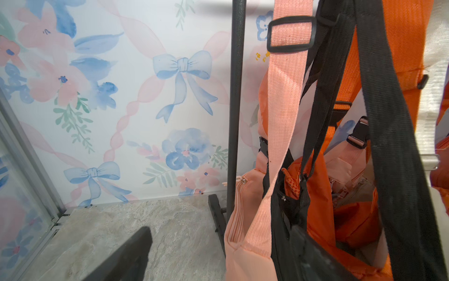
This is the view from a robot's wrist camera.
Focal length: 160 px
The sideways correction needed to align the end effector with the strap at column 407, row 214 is 0.145 m right.
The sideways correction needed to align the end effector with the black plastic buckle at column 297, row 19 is 0.073 m right.
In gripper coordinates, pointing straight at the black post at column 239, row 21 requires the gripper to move up.
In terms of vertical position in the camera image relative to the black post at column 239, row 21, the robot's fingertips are further down.
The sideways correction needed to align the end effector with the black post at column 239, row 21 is 0.020 m right.
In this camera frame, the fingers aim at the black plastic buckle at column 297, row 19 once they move up.
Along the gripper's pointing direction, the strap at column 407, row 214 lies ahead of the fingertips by 0.023 m.
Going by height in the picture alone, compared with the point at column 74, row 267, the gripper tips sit higher.
